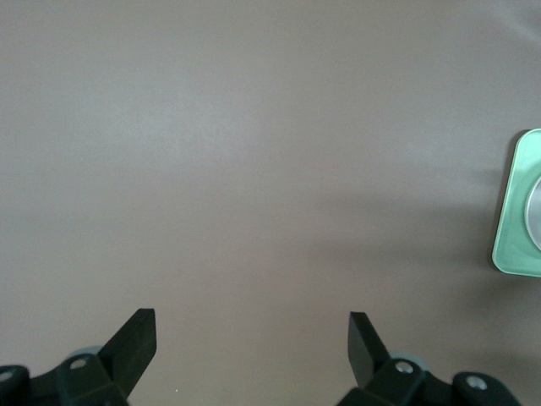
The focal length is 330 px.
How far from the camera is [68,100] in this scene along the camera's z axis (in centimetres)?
58.9

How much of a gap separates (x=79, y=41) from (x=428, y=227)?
0.715 meters

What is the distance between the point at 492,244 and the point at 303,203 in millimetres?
361

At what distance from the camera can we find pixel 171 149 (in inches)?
23.54

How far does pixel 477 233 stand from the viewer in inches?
23.82

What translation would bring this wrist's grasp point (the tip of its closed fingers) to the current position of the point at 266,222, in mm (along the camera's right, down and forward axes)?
(-2, -34, 447)

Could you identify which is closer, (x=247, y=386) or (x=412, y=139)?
(x=412, y=139)

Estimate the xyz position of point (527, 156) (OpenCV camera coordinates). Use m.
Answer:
(0.457, -0.091, 0.583)

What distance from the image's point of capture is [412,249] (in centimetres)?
61.1

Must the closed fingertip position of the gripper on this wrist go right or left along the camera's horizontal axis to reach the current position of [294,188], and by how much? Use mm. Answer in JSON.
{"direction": "right", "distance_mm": 50}

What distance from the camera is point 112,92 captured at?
0.587m

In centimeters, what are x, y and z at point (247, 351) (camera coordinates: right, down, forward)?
(-5.1, 28.6, 64.5)

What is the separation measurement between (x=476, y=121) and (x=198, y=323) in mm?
639

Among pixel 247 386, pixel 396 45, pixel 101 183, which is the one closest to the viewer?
pixel 396 45

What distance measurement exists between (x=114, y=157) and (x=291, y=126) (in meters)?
0.330

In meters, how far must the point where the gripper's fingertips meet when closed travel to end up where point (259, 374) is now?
0.557

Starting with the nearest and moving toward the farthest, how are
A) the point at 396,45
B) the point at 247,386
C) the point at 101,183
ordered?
the point at 396,45
the point at 101,183
the point at 247,386

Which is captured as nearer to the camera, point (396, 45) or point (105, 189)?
point (396, 45)

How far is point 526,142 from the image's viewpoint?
0.579 metres

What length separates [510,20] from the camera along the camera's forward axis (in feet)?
1.829

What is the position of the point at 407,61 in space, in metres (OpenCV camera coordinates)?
(0.234, -0.254, 0.570)

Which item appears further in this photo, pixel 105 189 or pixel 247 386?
pixel 247 386

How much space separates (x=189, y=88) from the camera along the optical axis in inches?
22.96

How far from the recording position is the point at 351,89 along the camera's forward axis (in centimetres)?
57.8

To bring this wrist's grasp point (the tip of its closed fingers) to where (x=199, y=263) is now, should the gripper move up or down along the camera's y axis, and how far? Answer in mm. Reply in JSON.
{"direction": "down", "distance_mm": 46}

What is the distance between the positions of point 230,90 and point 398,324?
0.541 m

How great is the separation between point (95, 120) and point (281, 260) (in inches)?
16.87
